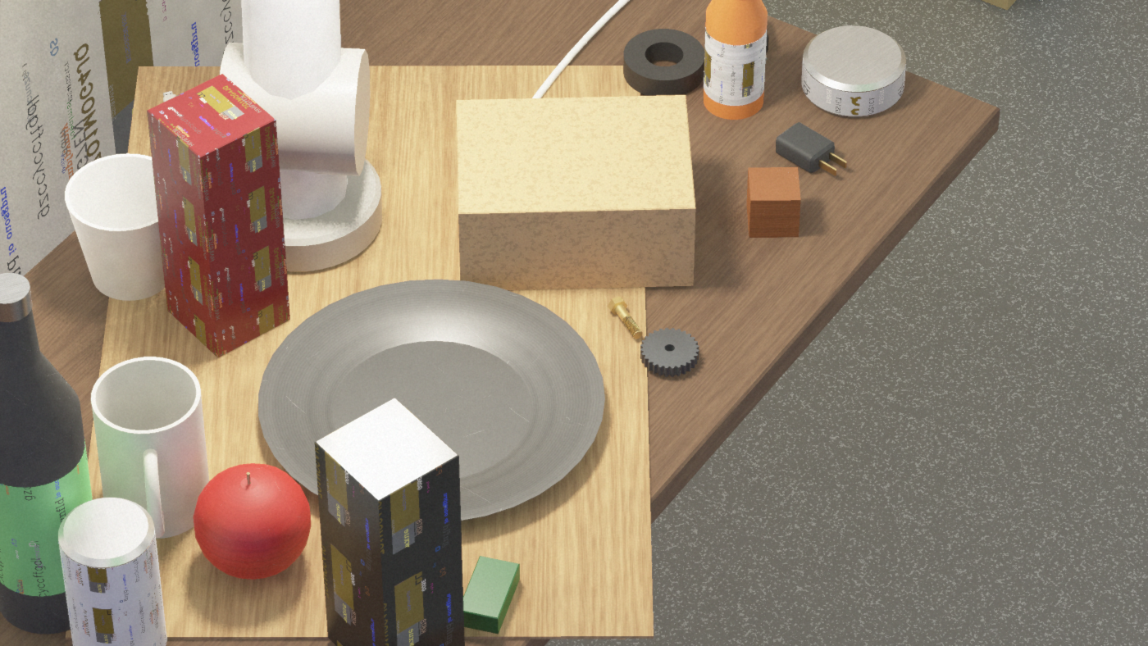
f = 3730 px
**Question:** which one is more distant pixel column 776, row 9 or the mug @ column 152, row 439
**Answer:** pixel column 776, row 9

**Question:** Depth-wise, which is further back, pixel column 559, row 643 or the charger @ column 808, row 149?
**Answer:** Pixel column 559, row 643 is further.

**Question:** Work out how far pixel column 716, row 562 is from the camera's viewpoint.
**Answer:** It's 11.8 feet away.

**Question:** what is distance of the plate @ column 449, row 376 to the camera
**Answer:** The plate @ column 449, row 376 sits about 9.3 feet away.

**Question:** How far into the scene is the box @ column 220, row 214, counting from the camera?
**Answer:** That's 9.1 feet.

